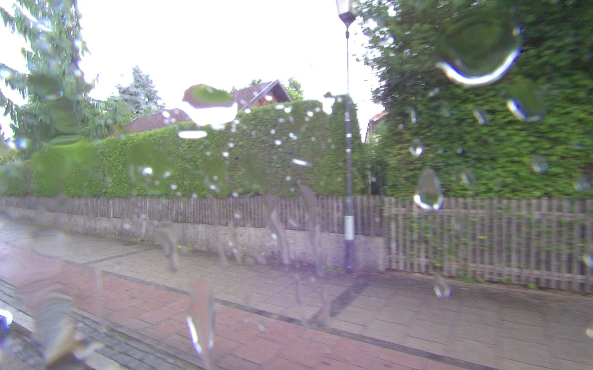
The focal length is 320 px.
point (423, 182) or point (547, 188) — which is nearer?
point (547, 188)

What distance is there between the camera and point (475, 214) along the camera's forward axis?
396cm

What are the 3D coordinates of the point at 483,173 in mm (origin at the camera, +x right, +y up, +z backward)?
(2311, 136, -3966)

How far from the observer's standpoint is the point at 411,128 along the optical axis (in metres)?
4.33

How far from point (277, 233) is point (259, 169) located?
1130mm

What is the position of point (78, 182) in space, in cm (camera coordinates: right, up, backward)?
(-672, 8, -989)

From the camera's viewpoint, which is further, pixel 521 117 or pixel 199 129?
pixel 199 129

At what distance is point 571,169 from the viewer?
359cm

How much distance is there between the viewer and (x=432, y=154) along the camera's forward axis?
424 centimetres

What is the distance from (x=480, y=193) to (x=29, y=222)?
51.5 ft

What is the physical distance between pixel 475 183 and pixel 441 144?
62cm

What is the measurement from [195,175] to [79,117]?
1224 centimetres

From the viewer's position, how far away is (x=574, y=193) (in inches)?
137

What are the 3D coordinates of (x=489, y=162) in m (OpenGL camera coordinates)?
(2.37, 0.27, -3.95)

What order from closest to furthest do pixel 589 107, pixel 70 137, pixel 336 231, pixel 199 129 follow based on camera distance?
pixel 589 107, pixel 336 231, pixel 199 129, pixel 70 137

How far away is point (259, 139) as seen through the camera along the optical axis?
5667 millimetres

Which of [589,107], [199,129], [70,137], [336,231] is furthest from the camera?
[70,137]

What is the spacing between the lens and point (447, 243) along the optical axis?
4.10 m

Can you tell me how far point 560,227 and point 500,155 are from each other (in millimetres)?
975

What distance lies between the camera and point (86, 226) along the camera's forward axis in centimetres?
969

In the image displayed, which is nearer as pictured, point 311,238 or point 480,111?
point 480,111

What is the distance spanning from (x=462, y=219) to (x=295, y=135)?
268 cm

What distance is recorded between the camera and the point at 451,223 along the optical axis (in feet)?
13.3
